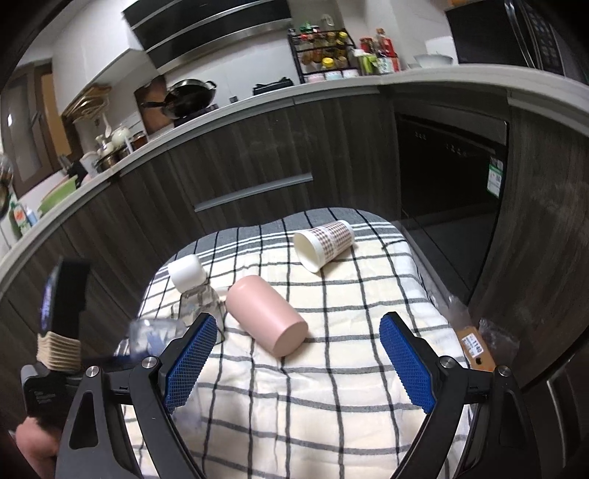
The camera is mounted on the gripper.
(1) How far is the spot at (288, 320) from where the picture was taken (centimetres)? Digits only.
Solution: 26.1
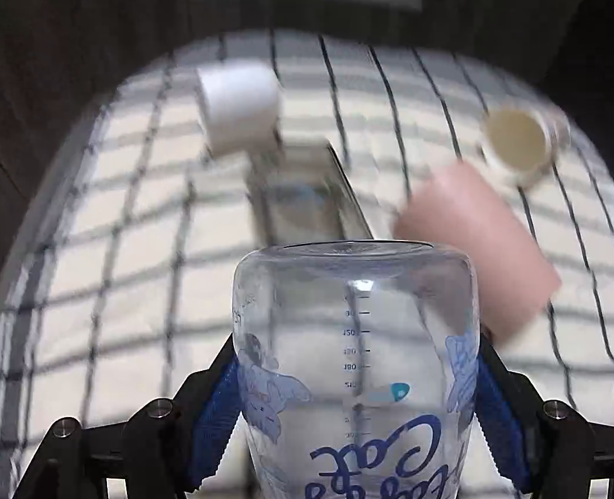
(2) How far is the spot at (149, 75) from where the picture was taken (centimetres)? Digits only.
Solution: 37.2
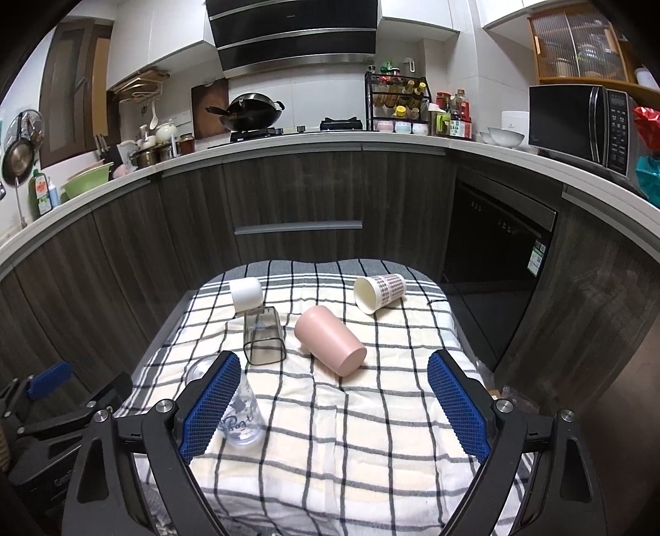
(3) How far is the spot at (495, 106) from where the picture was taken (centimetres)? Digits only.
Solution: 77.7
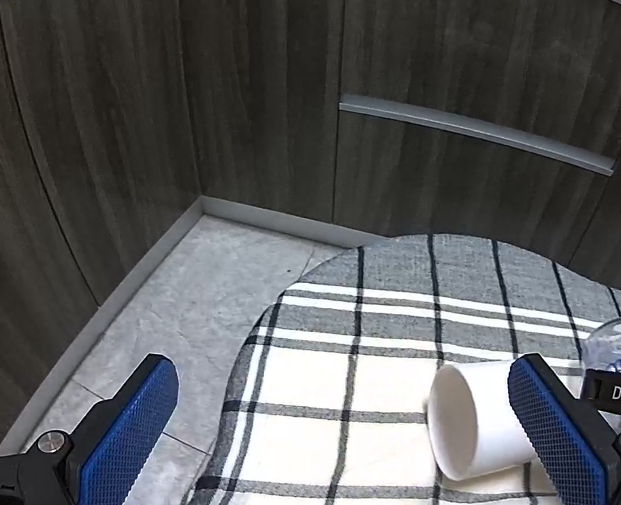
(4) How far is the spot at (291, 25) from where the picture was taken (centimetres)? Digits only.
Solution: 71.4
